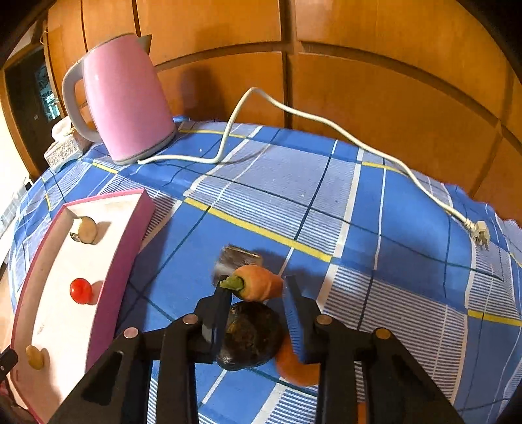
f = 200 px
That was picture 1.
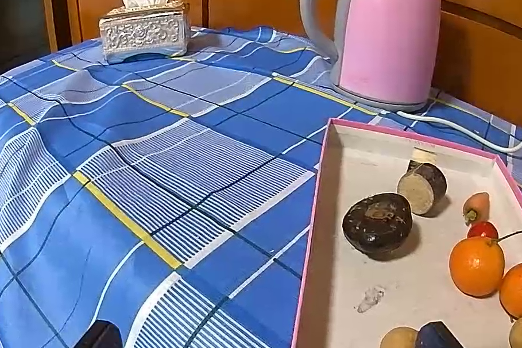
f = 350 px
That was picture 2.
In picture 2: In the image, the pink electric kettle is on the right.
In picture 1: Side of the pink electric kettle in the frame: left.
